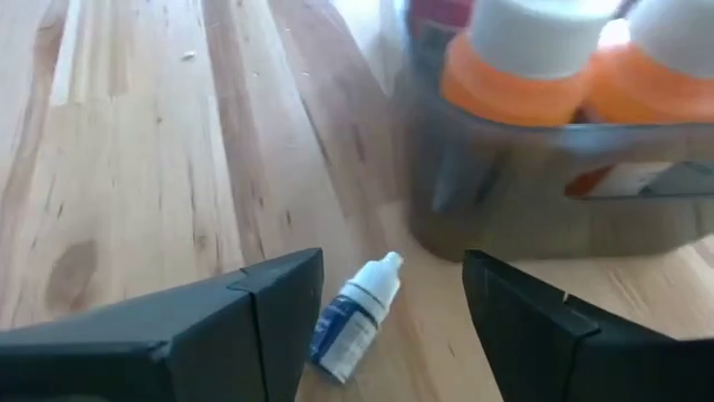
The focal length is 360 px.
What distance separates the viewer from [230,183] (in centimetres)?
16.9

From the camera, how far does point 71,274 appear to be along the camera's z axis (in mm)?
145

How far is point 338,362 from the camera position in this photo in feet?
0.379

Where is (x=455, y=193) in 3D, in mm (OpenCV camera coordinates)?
(28, -3, 108)

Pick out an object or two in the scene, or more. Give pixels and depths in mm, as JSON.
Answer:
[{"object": "small white-capped bottle", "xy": [354, 315], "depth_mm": 119}, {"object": "grey tub", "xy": [536, 189], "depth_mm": 99}]

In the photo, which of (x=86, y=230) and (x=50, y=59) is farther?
(x=50, y=59)

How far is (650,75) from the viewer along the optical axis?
7.7 cm

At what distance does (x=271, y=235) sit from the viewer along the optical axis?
0.154m

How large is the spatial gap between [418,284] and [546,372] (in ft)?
0.250

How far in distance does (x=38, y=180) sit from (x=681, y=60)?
240 mm

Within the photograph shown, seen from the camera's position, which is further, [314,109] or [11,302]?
[314,109]

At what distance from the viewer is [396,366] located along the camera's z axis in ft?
0.412

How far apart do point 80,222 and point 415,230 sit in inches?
5.75

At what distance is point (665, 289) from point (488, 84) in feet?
0.403

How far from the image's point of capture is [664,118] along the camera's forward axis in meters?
0.080

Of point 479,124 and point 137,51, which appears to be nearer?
point 479,124

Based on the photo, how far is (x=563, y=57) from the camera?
0.242 ft

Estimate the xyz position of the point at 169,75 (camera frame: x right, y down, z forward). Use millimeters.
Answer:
(-114, -75, 213)
